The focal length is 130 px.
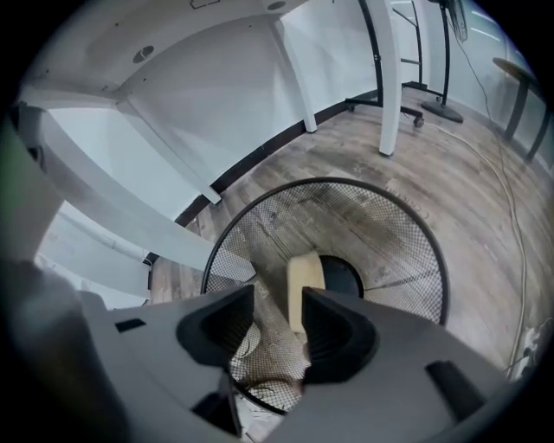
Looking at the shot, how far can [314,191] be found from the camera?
49.3cm

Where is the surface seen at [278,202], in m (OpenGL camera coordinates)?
(-0.005, 0.090, -0.541)

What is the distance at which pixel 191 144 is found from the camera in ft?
1.679

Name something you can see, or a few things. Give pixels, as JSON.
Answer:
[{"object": "mesh bin", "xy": [389, 234]}, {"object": "container", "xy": [305, 279]}]

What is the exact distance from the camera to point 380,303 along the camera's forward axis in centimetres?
24.6

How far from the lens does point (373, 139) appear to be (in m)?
0.514

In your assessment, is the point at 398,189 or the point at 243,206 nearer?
the point at 398,189

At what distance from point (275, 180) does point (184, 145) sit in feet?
1.604

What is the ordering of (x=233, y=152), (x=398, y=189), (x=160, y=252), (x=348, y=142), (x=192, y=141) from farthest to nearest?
(x=233, y=152), (x=348, y=142), (x=192, y=141), (x=398, y=189), (x=160, y=252)

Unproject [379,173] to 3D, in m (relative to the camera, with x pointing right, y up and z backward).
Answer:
(0.386, 0.194, -0.414)

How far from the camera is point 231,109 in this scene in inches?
19.71

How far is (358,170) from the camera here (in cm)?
46.0

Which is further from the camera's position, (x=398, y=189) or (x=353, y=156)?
(x=353, y=156)

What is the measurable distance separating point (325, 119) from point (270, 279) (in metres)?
1.066

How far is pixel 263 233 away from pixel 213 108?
63.4 cm

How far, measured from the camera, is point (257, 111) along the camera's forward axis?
1.849 ft

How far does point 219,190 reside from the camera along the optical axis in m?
0.743

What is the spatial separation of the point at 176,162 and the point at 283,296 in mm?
731
